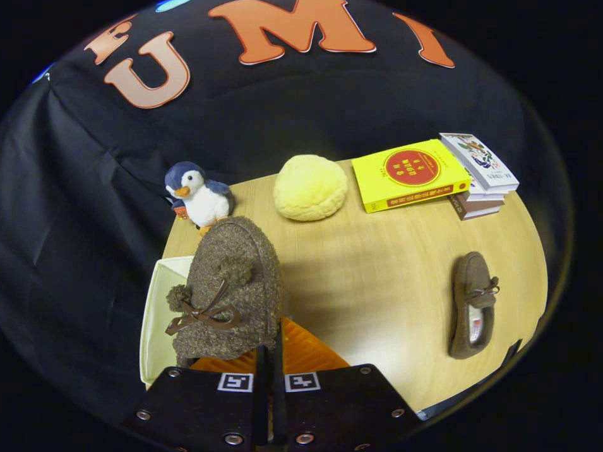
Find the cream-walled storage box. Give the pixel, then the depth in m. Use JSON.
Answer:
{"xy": [158, 314], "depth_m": 0.273}

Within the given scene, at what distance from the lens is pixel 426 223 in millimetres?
408

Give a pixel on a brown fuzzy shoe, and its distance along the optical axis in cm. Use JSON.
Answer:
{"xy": [230, 289], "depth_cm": 12.1}

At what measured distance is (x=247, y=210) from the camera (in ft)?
1.903

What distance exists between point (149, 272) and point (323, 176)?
88.4 centimetres

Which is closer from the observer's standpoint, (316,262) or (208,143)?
(316,262)

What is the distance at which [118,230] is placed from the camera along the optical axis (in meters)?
0.625

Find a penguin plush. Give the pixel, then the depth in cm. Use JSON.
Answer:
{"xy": [195, 194], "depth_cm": 46.0}

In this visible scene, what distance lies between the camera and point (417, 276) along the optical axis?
13.73 inches

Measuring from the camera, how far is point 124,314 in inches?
21.57

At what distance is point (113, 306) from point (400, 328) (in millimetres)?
972

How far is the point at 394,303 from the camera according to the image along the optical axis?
33.5 centimetres

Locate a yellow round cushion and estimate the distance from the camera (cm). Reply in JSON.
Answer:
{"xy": [310, 186], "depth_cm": 40.9}

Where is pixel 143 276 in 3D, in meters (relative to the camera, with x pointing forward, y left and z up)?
(0.707, 0.706, -0.261)

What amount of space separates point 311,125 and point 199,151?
0.418 metres

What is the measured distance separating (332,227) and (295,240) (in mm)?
92

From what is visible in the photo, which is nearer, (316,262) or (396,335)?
(396,335)

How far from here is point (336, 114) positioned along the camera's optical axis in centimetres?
53.2

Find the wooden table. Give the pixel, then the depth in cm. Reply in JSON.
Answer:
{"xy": [365, 283], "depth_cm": 37.7}

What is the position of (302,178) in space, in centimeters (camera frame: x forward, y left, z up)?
(41.4, -0.4, 11.0)

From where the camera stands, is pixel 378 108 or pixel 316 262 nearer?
pixel 316 262

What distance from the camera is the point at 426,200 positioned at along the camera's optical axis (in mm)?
444
